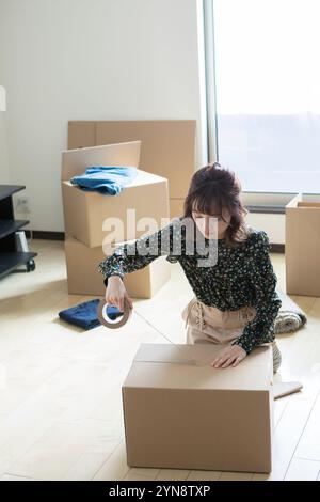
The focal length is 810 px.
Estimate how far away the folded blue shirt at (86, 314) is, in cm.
363.7
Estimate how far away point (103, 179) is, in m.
3.771
